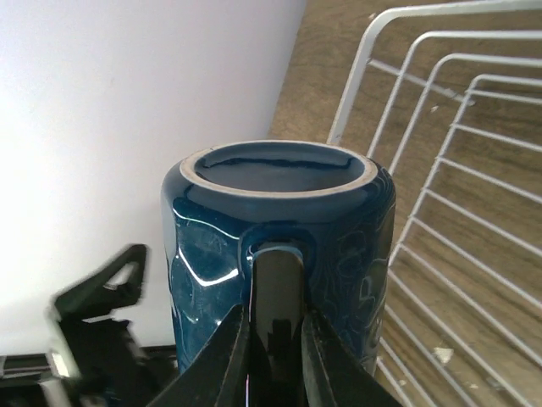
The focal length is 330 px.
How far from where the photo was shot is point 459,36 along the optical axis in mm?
305

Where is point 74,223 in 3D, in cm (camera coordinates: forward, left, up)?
(68.2, 40.4, -4.2)

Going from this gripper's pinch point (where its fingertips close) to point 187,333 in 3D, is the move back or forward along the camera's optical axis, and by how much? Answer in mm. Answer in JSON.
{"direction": "forward", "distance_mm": 18}

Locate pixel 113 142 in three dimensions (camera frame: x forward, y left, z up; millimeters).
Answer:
(641, 304, 118)

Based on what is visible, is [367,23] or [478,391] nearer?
[478,391]

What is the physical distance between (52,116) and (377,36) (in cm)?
55.5

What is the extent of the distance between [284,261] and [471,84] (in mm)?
295

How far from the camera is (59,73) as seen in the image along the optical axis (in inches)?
22.18

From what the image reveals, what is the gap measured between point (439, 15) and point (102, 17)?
20.38 inches

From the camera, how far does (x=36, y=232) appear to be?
663mm

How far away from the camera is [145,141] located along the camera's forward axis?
26.00 inches

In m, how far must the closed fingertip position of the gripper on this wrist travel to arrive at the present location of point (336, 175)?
0.059

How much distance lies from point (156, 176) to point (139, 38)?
0.264 m

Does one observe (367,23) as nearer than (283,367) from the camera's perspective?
No

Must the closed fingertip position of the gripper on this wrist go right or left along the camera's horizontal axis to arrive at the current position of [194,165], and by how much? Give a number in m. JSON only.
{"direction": "left", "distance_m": 0.029}

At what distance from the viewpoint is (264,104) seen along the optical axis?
713 mm

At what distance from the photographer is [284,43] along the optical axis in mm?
672

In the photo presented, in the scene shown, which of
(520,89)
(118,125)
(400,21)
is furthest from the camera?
(118,125)

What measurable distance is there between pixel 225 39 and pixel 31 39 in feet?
1.056

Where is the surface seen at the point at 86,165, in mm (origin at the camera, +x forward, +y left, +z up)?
(642, 357, 74)

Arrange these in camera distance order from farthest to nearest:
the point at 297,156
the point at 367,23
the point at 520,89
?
the point at 367,23 > the point at 520,89 > the point at 297,156

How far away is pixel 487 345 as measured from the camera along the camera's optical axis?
25.3 centimetres

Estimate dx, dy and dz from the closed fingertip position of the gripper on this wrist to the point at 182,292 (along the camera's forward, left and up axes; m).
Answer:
(0.013, 0.030, 0.005)

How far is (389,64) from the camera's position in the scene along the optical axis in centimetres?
38.4

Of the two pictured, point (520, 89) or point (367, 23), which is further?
point (367, 23)

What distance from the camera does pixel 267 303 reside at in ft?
0.257

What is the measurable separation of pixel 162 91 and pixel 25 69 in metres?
0.218
